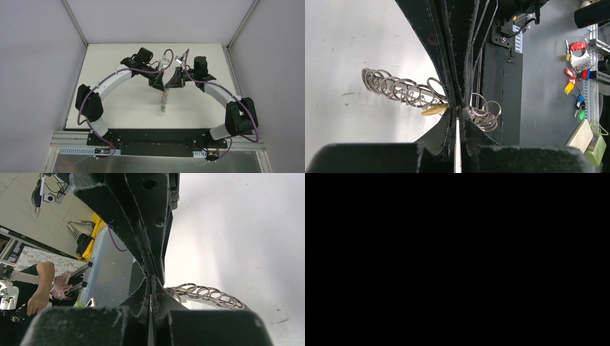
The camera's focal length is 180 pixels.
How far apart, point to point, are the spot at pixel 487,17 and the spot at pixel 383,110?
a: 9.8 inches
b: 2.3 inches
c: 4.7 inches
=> a
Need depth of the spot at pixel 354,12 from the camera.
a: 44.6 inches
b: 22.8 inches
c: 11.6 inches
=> c
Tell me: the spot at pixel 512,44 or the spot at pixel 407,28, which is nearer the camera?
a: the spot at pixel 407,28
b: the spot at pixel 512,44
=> a
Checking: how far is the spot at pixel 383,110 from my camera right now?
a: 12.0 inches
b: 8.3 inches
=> a
